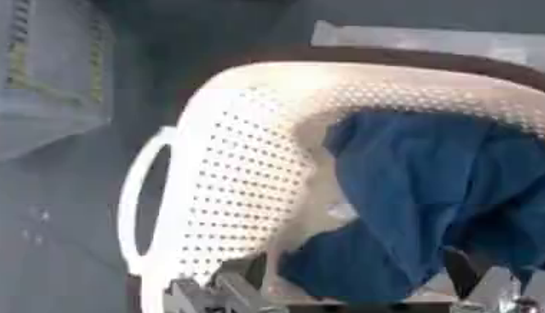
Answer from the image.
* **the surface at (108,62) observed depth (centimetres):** 80.1
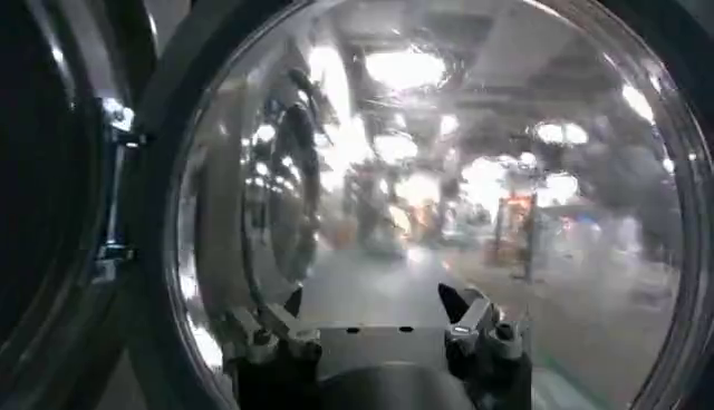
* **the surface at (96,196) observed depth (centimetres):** 35.6
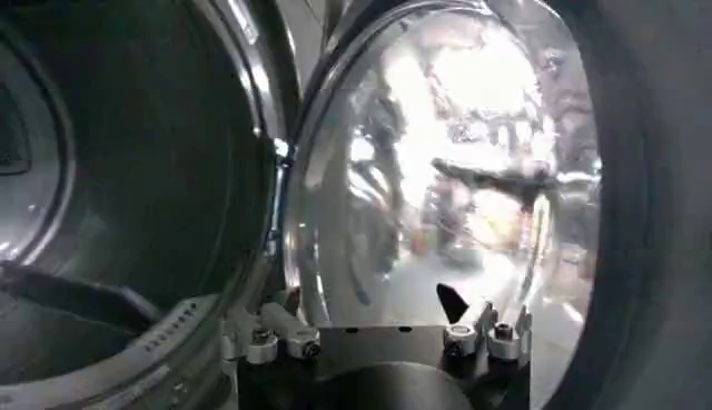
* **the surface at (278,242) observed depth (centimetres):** 56.7
